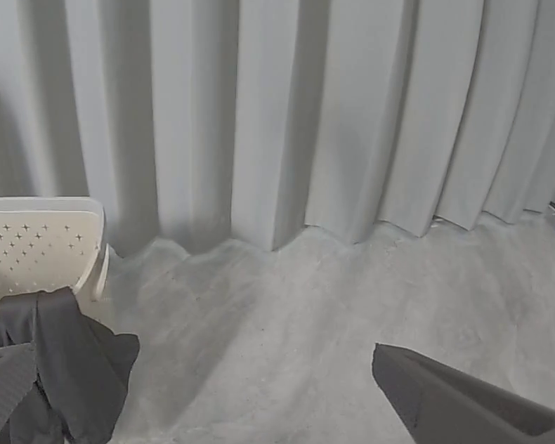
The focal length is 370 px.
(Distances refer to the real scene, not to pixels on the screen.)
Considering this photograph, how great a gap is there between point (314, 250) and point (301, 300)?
0.21 meters

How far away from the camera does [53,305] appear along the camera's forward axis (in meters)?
0.36

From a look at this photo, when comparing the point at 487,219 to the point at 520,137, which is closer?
the point at 520,137

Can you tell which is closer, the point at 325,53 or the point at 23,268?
the point at 23,268

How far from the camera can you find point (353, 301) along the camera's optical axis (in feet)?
3.08

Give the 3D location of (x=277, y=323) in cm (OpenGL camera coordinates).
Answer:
(0.5, -23.4, -85.1)

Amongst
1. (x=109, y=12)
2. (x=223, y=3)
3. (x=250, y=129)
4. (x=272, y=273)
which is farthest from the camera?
(x=272, y=273)

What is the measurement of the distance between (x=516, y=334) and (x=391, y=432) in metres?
0.45

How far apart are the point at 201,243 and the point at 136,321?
28.0 centimetres

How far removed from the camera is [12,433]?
0.39 m

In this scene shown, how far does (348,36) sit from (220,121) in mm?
367

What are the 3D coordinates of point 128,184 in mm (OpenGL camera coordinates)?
(-357, 86, -837)

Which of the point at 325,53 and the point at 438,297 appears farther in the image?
the point at 438,297

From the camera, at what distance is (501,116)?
38.39 inches

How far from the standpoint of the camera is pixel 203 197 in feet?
2.98

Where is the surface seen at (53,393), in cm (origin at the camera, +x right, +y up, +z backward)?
(-26.9, -23.0, -39.3)

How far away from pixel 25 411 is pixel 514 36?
1.30 metres

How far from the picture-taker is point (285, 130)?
83.4 centimetres

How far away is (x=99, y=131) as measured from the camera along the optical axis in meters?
0.75

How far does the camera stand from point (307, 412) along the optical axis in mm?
678

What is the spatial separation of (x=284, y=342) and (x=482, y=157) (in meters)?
0.79

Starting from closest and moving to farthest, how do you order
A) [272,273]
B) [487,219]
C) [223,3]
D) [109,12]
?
[109,12] → [223,3] → [272,273] → [487,219]

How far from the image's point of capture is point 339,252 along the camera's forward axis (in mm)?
1095
